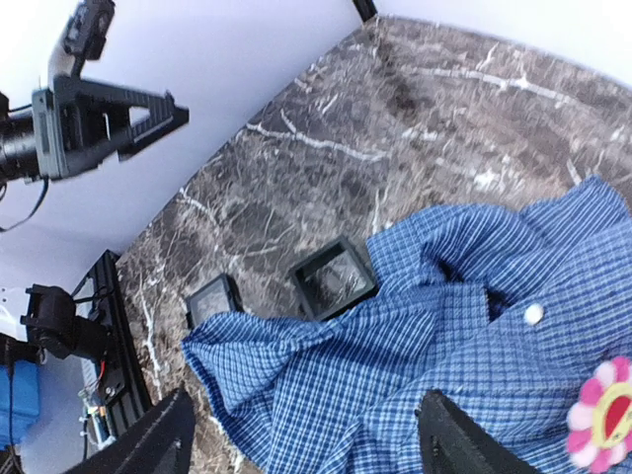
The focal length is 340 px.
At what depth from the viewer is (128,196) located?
1.869ft

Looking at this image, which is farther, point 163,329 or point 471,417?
point 163,329

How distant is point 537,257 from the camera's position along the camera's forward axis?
218mm

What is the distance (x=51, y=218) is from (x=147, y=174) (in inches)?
8.10

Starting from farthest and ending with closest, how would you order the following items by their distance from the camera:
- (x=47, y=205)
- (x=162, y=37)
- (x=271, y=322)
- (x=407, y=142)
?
(x=47, y=205), (x=162, y=37), (x=407, y=142), (x=271, y=322)

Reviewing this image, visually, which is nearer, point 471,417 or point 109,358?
point 471,417

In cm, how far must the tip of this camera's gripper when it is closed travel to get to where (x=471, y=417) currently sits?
12.4

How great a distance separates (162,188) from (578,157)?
64.7 cm

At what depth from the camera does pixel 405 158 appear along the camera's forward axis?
365 mm

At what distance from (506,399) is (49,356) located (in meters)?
0.783

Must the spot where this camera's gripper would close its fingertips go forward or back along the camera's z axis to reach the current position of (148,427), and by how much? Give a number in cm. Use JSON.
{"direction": "back", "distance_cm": 2.7}

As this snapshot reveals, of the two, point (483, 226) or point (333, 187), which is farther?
point (333, 187)

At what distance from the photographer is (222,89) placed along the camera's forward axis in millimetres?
552

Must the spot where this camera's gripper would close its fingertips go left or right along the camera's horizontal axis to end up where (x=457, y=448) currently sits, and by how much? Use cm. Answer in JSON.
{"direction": "right", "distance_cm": 3.6}

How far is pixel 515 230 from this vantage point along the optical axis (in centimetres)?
23.8

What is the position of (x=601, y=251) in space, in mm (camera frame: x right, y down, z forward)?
(193, 9, 163)

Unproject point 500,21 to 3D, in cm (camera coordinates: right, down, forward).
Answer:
(27.9, -31.4, 36.6)

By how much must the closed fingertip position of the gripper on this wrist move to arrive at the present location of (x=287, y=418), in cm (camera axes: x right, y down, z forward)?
(-1.3, 6.8, 10.9)

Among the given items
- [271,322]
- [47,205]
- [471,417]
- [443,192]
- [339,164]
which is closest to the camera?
[471,417]

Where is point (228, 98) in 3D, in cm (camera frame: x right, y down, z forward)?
(-14.3, -25.4, 56.8)

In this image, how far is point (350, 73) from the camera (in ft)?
1.623

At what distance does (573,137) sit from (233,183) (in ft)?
1.484

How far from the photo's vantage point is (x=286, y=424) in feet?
0.660

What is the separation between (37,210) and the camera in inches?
18.75

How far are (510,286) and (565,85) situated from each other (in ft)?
0.941

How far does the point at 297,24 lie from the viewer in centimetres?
54.8

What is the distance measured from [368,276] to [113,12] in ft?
1.074
